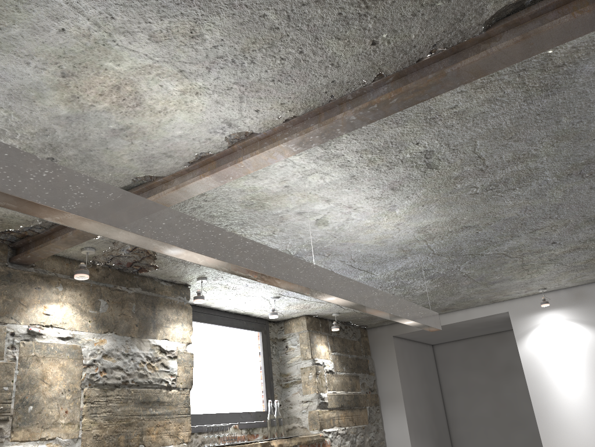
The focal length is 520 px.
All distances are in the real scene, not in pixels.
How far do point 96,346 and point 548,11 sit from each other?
2670mm

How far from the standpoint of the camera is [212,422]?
4006 mm

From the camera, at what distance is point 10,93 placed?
1579mm

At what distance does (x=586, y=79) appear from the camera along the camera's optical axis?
5.93ft

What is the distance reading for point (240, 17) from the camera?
4.53ft

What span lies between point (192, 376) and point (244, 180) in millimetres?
1762

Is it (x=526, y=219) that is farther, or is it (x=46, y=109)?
(x=526, y=219)

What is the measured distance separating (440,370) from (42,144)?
614cm

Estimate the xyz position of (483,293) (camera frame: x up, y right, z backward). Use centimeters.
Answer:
(-67, 178, -492)

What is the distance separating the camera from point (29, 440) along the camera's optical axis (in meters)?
2.46

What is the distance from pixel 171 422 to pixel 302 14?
2.67 metres

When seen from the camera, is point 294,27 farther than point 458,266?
No

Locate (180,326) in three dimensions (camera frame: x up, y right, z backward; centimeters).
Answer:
(-70, -79, -351)

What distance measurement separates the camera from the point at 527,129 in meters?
2.09

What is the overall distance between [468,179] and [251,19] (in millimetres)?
1480

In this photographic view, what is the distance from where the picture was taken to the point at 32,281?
8.84 feet

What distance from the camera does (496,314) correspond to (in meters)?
5.34

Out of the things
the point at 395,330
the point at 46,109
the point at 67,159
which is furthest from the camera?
the point at 395,330

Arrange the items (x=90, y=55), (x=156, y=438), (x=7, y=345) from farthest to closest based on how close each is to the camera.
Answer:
1. (x=156, y=438)
2. (x=7, y=345)
3. (x=90, y=55)

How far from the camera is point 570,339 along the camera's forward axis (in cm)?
492

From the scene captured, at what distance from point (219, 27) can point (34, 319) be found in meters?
1.97

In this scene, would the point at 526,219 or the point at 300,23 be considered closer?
the point at 300,23

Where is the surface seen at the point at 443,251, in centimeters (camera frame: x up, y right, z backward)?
(-19, 100, -353)
